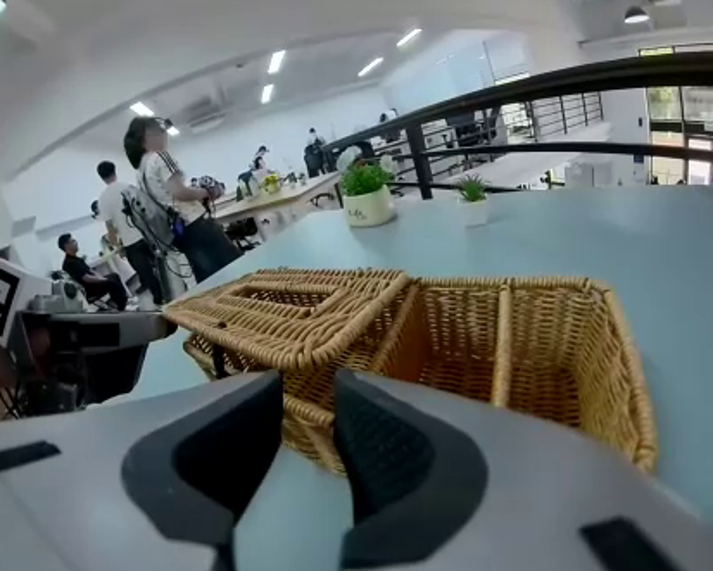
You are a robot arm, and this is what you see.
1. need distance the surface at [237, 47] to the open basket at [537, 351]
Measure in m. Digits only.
2.988
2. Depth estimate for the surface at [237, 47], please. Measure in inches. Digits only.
65.8
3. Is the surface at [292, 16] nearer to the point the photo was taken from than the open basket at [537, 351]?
no
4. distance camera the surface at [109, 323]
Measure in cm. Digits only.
15.2
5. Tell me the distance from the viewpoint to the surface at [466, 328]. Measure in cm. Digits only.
20.3
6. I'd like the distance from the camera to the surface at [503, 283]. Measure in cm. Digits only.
17.3
